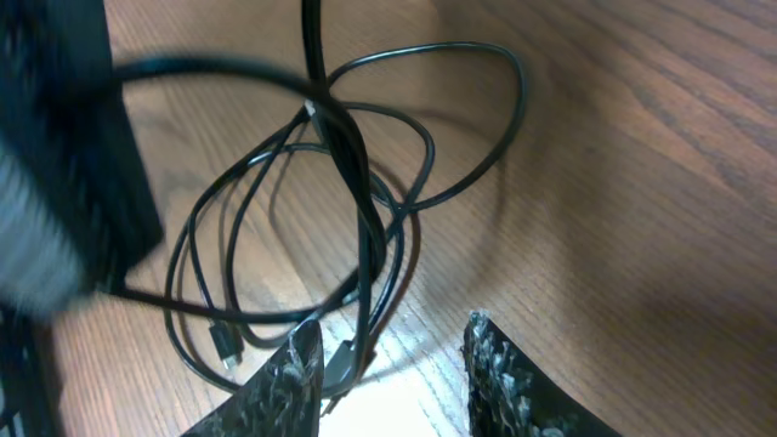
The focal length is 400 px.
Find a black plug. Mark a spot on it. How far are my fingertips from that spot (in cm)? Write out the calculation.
Where the fingertips would meet: at (384, 361), depth ≈ 9.5 cm
Black plug: at (227, 347), depth ≈ 23.7 cm
Ahead = object depth − fingertip depth = 23.7 − 9.5 = 14.2 cm
Right of the fingertips ≈ -9.5 cm
Down from the fingertips ≈ 4.4 cm
Total distance = √(ahead² + right² + down²) = √(14.2² + (-9.5)² + 4.4²) = 17.6 cm
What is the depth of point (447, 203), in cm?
21.0
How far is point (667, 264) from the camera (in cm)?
16.4
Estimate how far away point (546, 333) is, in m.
0.174
